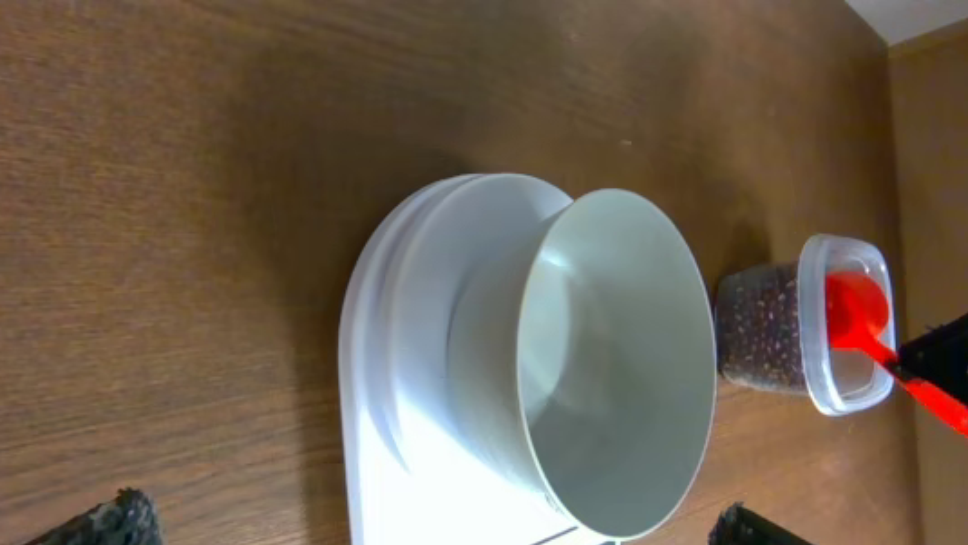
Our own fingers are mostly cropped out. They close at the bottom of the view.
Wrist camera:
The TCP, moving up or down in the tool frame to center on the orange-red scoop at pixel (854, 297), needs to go 3.2 inches down.
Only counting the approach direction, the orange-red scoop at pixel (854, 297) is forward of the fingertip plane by 11.3 inches.
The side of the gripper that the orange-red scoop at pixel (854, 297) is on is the right.
